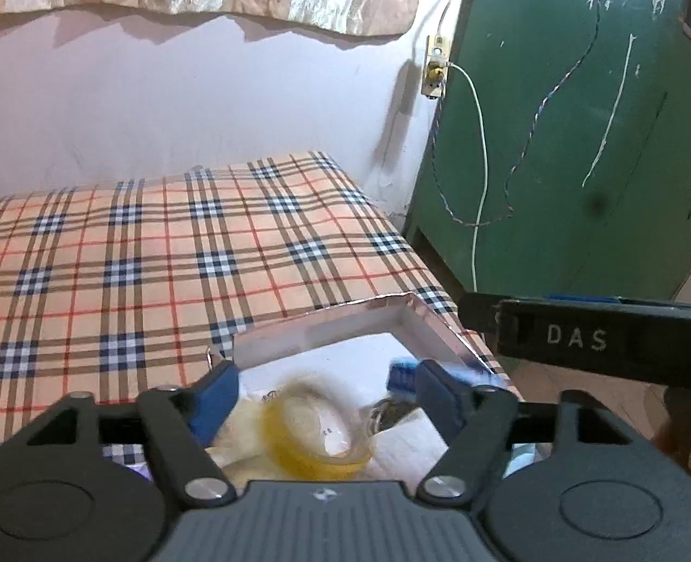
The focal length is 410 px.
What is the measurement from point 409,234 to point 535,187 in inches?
21.88

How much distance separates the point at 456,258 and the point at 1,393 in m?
1.003

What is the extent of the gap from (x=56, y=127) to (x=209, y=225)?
655 millimetres

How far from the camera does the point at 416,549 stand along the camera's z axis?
4.7cm

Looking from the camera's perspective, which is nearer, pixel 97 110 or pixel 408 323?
pixel 408 323

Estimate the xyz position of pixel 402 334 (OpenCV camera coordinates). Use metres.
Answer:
(0.051, 0.048, 0.363)

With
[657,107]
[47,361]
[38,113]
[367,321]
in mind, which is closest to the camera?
[47,361]

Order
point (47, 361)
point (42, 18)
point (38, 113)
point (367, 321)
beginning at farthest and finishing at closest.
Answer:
1. point (38, 113)
2. point (42, 18)
3. point (367, 321)
4. point (47, 361)

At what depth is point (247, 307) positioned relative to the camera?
359 mm

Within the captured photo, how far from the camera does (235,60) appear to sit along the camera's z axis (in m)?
0.795

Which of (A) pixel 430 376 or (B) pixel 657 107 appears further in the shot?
(B) pixel 657 107

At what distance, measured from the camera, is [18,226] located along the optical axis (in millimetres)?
358

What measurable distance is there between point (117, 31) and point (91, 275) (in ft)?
2.152

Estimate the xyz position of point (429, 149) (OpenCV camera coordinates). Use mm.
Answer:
(244, -377, 1108)

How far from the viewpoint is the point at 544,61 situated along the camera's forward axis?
66.1 centimetres

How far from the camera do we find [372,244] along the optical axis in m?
0.464

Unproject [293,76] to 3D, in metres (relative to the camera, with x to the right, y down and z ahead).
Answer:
(-0.120, -0.486, 0.871)

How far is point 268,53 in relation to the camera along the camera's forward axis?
0.812 m

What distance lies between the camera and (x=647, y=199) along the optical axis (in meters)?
0.531

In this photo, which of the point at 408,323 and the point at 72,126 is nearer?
the point at 408,323

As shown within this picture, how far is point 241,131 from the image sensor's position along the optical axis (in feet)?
3.007

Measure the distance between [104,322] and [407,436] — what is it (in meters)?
0.266

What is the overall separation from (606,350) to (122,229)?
0.445 meters
